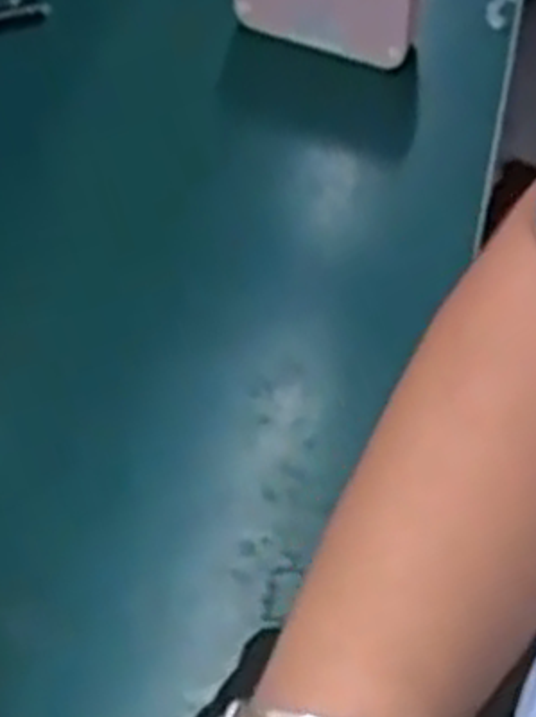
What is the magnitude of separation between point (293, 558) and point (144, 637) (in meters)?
0.089

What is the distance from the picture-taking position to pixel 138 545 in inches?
29.33

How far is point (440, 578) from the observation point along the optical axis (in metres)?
0.375

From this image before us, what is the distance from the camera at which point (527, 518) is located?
0.382 metres

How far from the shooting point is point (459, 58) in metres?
0.944

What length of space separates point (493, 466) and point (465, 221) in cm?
67.0

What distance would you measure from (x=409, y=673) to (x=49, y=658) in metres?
0.381

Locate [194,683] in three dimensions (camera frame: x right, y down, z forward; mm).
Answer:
(-38, 168, 696)

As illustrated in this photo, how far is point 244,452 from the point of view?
773 millimetres

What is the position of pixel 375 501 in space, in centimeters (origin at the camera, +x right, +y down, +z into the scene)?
(3.2, 4.3, 40.0)

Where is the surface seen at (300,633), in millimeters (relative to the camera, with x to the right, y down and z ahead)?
(9, 80, 388)

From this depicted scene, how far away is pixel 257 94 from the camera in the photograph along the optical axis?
36.31 inches

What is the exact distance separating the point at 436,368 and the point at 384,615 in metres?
0.088

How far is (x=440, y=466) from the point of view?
0.395 metres

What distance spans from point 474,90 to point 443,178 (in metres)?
0.066

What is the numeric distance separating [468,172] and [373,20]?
16.8cm

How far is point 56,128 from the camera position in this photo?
3.369 feet

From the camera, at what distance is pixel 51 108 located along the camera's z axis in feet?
3.329
